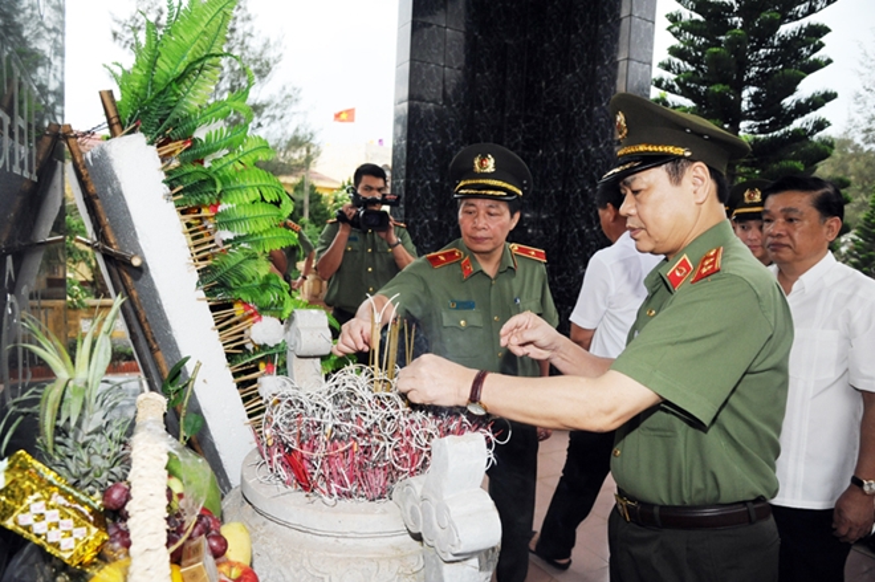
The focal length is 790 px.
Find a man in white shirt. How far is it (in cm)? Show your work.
Position in the image: (605, 341)
Endpoints: (560, 569), (618, 190)
Size in the image = √((618 − 560)² + (569 − 190)²) = 383 px
True size ≈ 141.8 cm
Distance from the camera = focal length × true size / size in the image = 790 × 141.8 / 383 = 292.5 cm
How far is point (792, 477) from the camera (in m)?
2.117
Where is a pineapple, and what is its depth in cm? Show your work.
Position in the image: (82, 408)
Endpoints: (93, 496), (96, 318)
Size in the image = √((96 − 93)² + (496 − 318)²) = 178 px
True size ≈ 30.0 cm
Distance from the camera = focal length × true size / size in the image = 790 × 30.0 / 178 = 133.1 cm
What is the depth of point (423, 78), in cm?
485.3
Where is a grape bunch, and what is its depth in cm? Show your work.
Position in the image: (174, 523)
Endpoints: (106, 513), (227, 540)
Size in the image = √((227 − 106)² + (540 − 513)²) = 124 px
True size ≈ 19.6 cm
Distance from the camera = focal length × true size / size in the image = 790 × 19.6 / 124 = 124.9 cm
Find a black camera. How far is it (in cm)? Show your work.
Position in the image: (369, 214)
Endpoints: (337, 214), (397, 204)
Size in the image = √((397 − 337)² + (214 − 204)²) = 61 px
True size ≈ 27.5 cm
Distance from the camera = focal length × true size / size in the image = 790 × 27.5 / 61 = 356.1 cm
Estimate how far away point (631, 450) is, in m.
1.661
